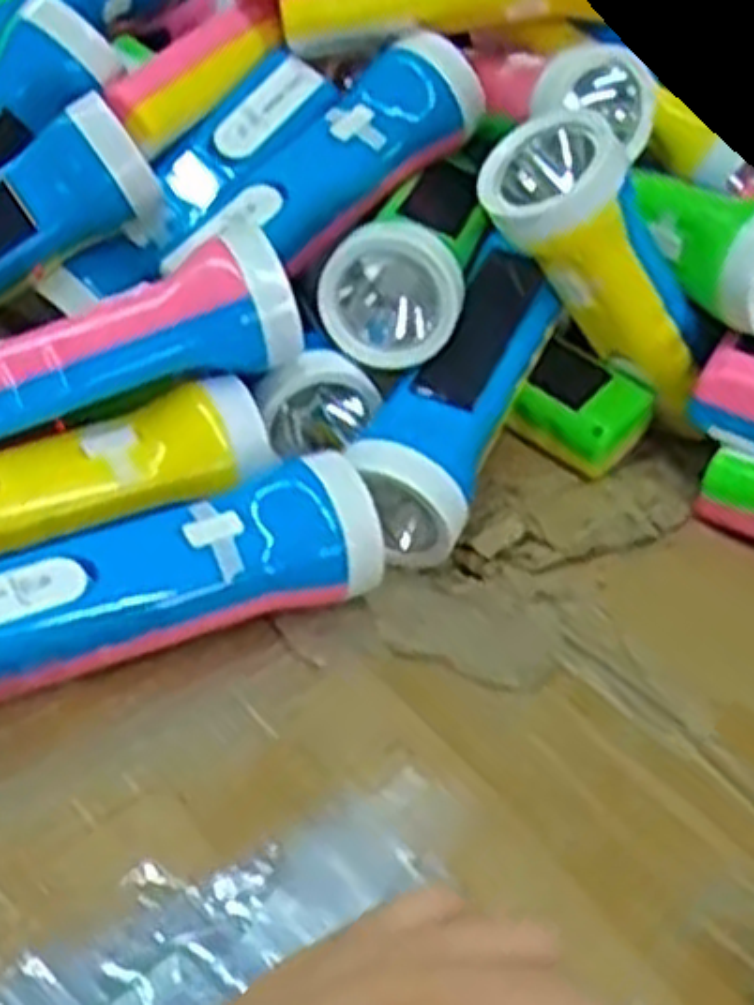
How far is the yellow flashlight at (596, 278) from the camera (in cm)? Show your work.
Edge pixels: (501, 140), (697, 435)
Physical size ≈ 14.0 cm
Size in pixels = √((697 − 501)² + (435 − 140)²) = 354 px
Focal length ≈ 1320 px
Distance from the camera = focal length × physical size ÷ size in pixels = 1320 × 14.0 ÷ 354 = 52.2 cm
